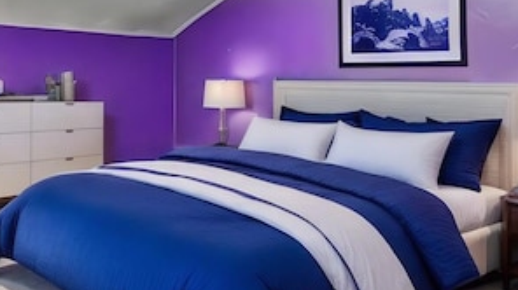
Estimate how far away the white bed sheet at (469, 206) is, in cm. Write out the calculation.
Opposite edges: (433, 191), (505, 191)
True span ≈ 37.5 cm
Span in the image = 505 − 433 = 72 px
Focal length ≈ 580 px
Depth = focal length × true span / span in the image = 580 × 37.5 / 72 = 302.1 cm
